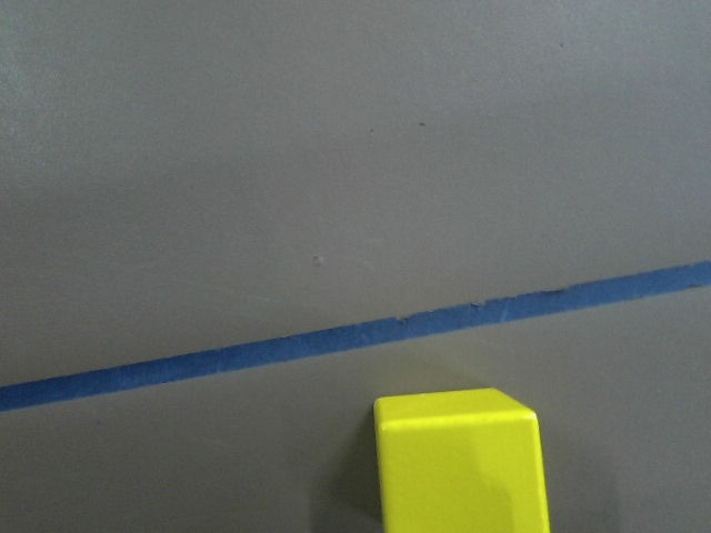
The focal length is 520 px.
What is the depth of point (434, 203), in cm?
21.4
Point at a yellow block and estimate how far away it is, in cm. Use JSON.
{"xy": [460, 460], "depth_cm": 15.7}
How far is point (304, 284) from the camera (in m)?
0.211
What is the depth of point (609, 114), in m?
0.216
